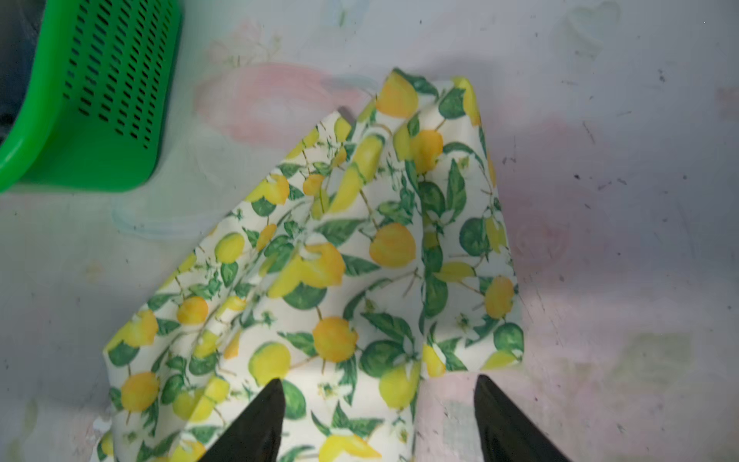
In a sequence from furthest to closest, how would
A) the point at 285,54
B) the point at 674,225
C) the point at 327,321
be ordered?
1. the point at 285,54
2. the point at 674,225
3. the point at 327,321

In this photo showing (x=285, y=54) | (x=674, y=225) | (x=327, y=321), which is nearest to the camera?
(x=327, y=321)

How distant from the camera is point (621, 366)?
0.526 ft

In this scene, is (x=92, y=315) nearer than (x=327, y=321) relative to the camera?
No

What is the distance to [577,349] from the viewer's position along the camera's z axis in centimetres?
16.6

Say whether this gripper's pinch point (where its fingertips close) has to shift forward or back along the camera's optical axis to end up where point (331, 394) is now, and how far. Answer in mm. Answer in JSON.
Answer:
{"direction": "forward", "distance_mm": 32}

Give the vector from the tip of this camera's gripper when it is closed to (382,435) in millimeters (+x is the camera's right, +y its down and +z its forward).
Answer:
(5, 41, 34)

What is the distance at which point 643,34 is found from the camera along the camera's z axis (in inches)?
7.25

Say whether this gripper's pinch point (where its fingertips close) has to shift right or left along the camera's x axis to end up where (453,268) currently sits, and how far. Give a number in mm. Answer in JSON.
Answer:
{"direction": "right", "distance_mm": 44}

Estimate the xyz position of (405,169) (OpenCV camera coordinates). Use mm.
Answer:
(17, -31, 126)

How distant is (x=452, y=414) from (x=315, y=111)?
241mm

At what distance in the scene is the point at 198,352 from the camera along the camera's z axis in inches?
7.34

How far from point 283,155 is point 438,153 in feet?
0.467

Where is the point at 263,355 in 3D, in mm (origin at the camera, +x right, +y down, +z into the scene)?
(-53, 54, 127)

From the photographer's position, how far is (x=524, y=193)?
0.606 ft

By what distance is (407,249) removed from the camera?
12.3 centimetres

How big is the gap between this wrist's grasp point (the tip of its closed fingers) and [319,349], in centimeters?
3.9

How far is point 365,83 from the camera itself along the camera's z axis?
0.219 meters

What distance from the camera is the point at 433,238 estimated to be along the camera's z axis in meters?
0.143

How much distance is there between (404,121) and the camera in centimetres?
12.2

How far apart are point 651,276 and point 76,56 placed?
38.9cm

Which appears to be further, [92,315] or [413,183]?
[92,315]

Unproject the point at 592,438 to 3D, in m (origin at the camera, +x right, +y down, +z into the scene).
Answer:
(0.135, 0.114, 0.158)

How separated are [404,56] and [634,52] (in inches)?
6.42

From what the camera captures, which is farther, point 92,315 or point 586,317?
point 92,315

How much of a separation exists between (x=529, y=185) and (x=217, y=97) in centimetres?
28.1

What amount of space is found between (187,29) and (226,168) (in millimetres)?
153
